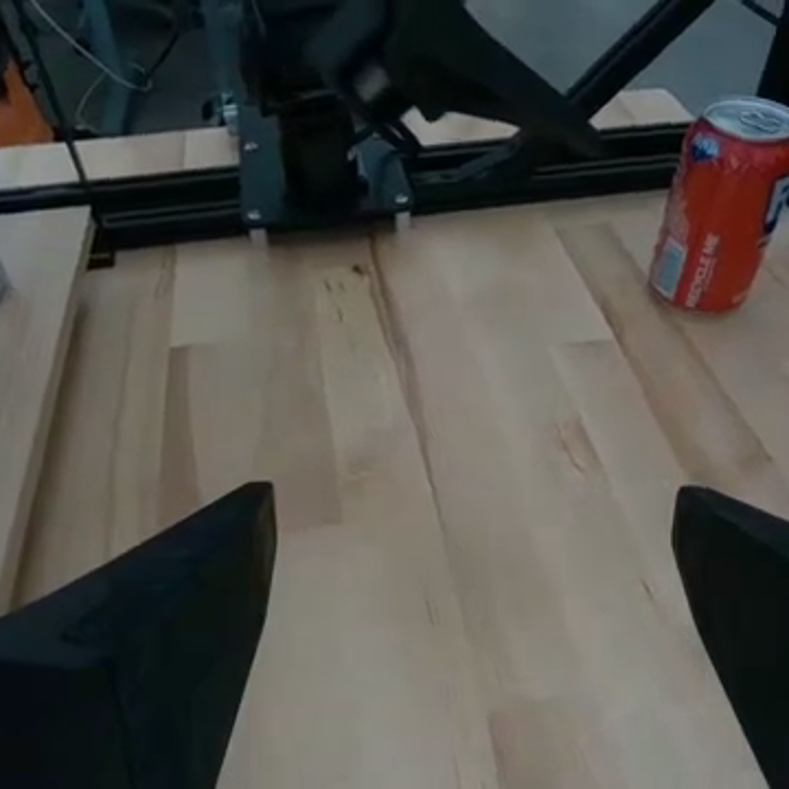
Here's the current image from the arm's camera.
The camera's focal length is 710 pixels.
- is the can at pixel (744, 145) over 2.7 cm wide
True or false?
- true
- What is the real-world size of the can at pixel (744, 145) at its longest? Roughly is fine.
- roughly 13 cm
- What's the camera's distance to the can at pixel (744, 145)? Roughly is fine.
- roughly 38 cm
